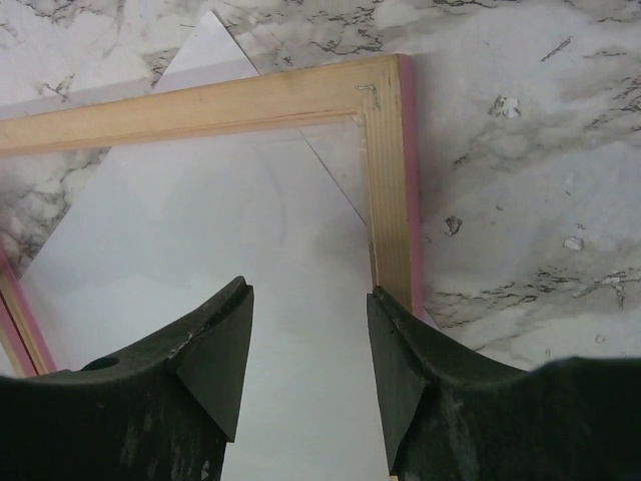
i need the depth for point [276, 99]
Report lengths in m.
0.141
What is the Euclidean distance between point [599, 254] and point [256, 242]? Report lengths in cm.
14.2
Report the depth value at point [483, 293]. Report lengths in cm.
15.7
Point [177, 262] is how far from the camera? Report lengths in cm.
22.5
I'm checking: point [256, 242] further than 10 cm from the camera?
yes
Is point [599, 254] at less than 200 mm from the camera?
yes
